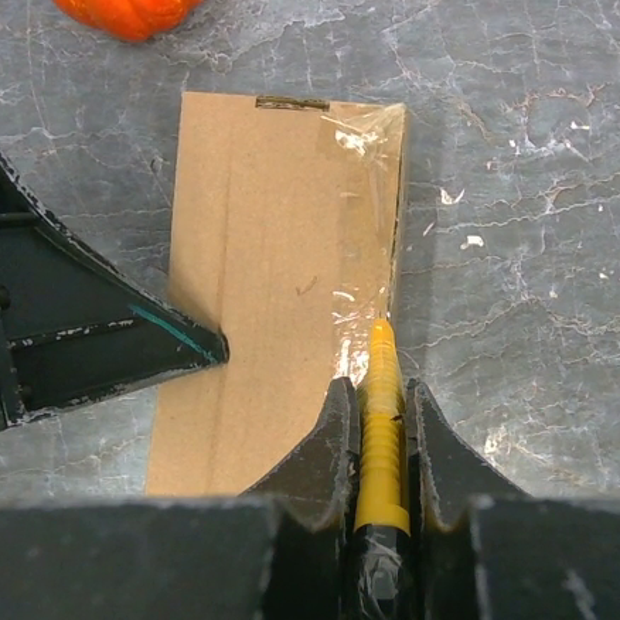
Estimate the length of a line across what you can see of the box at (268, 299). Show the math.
True size ≈ 8.8 cm
Edges: (170, 290), (387, 310)
Size in the image = sqrt((387 - 170)^2 + (310 - 290)^2) = 218 px
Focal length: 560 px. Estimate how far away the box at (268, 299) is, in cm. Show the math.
Depth = focal length * true size / size in the image = 560 * 8.8 / 218 = 22.6 cm
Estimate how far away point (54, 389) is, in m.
0.177
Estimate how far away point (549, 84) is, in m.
0.270
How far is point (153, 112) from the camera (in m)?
0.273
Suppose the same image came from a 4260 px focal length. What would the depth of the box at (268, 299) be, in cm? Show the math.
Depth = focal length * true size / size in the image = 4260 * 8.8 / 218 = 172.0 cm
